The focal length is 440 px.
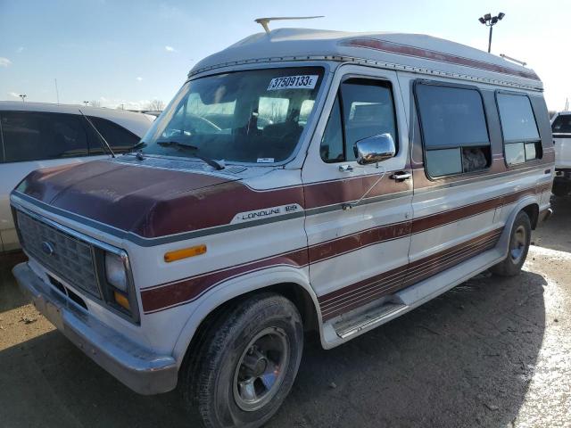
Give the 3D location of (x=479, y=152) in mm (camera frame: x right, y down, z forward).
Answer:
(2012, -634, 4531)

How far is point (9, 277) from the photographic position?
5203mm

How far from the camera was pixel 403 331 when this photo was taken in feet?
13.5

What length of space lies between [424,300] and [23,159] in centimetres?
453

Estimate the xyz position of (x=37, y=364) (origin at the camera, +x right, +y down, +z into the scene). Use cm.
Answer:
(-194, 118, 343)

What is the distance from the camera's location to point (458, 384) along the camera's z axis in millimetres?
3314

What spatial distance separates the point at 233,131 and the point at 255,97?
11.7 inches

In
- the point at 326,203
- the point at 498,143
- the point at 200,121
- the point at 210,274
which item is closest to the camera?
the point at 210,274

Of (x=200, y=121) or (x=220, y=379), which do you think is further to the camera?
(x=200, y=121)

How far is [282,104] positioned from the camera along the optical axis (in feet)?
9.89

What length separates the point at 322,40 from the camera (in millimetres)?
3094

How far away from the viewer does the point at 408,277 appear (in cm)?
374

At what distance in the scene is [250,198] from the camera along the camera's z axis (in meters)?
2.44

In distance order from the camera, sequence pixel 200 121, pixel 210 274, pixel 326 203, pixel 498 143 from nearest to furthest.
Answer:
pixel 210 274 < pixel 326 203 < pixel 200 121 < pixel 498 143

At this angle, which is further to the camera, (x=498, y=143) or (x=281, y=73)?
(x=498, y=143)

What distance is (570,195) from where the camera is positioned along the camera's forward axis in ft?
34.0

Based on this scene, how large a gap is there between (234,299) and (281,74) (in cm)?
162

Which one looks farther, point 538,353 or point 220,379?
point 538,353

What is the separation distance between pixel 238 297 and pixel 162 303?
1.68 feet

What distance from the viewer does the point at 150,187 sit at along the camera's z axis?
2.43m

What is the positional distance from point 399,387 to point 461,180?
201 centimetres

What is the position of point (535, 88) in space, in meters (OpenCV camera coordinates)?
(3.33, -1.67, 5.82)

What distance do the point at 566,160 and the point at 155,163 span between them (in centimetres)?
927
